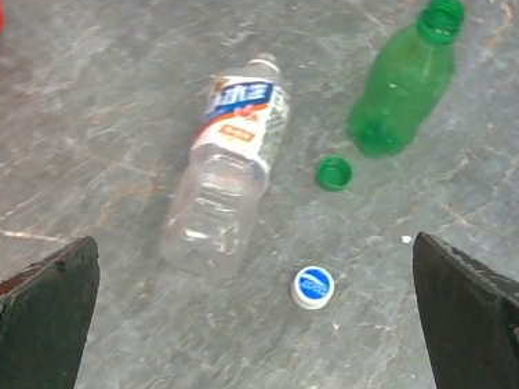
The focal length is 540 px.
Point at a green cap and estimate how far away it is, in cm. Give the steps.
Location: (334, 170)
Edges: (318, 168), (349, 179)
Span in pixels = sqrt((349 - 318)^2 + (179 - 168)^2) = 33 px
Physical span ≈ 2.9 cm
Depth = focal length * physical span / span in pixels = 540 * 2.9 / 33 = 47.5 cm
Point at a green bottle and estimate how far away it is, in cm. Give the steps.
Location: (412, 71)
Edges: (377, 56), (440, 95)
Span in pixels = sqrt((440 - 377)^2 + (95 - 56)^2) = 74 px
Physical span ≈ 5.6 cm
Depth = focal length * physical span / span in pixels = 540 * 5.6 / 74 = 40.9 cm
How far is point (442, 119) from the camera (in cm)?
51.5
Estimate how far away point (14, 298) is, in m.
0.100
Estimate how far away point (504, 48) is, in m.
0.570
